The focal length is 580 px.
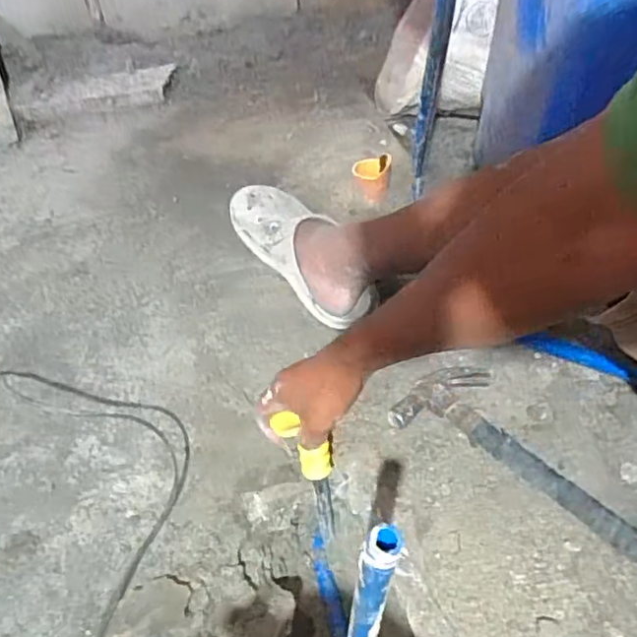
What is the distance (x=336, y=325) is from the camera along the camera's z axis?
780 mm

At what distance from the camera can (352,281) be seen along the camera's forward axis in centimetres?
74.6

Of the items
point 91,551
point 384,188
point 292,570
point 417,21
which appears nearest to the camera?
point 91,551

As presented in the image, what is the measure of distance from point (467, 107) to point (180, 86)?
0.552 m

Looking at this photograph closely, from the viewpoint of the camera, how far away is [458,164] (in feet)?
3.570

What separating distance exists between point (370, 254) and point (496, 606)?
1.362ft

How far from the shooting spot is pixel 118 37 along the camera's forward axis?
3.958 feet

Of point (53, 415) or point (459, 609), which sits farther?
point (53, 415)

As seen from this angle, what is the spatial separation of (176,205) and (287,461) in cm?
51.2

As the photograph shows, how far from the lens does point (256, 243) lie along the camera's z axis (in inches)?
32.92

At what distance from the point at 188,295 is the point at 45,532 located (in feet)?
1.211

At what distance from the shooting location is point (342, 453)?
67.3cm

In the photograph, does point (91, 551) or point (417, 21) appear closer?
point (91, 551)

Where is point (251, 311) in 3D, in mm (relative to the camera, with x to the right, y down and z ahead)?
(-95, -8, 820)

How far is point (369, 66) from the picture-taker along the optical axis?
1195 mm

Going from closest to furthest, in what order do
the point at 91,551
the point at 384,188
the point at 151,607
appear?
the point at 151,607 → the point at 91,551 → the point at 384,188

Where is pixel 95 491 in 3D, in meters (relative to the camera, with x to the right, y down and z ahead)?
(-0.255, 0.198, 0.641)

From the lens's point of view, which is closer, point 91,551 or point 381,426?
point 91,551

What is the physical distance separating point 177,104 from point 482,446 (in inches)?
34.21

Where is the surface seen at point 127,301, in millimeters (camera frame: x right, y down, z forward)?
(-276, -23, 834)

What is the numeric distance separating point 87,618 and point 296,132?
85.3 cm

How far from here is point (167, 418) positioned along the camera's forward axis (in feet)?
2.308

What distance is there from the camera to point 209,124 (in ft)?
3.670
